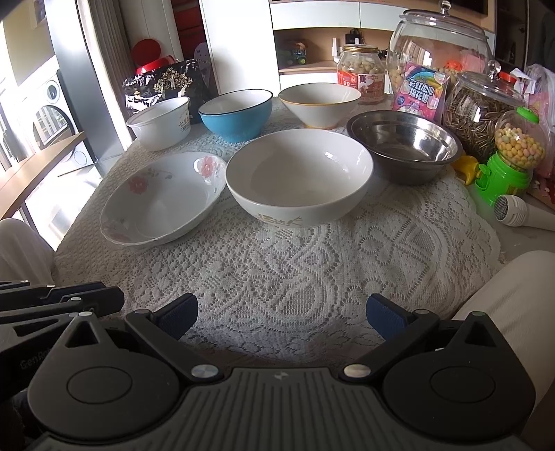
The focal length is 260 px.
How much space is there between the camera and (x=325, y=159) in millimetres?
320

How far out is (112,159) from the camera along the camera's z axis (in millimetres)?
1549

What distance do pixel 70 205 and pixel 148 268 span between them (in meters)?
1.611

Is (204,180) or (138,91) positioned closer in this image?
(204,180)

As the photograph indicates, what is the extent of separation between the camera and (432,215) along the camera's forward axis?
0.916 ft

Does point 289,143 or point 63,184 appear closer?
point 289,143

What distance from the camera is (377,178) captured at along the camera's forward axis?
1.114 ft

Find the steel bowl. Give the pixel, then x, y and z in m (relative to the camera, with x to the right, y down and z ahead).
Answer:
(402, 146), at (0.197, -0.142, 0.371)

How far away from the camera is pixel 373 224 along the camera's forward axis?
0.934 ft

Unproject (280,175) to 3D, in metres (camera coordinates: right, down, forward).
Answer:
(-0.001, -0.075, 0.328)

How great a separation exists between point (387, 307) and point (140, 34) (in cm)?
197.5

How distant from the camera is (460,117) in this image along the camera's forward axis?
1.040 ft

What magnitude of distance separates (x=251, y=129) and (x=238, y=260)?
0.269 meters

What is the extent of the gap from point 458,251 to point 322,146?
212mm

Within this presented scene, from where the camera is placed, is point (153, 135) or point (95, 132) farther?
point (95, 132)

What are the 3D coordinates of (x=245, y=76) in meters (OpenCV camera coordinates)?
(-0.259, -1.119, 1.586)

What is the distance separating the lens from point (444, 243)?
0.810 feet

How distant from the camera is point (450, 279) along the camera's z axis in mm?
219
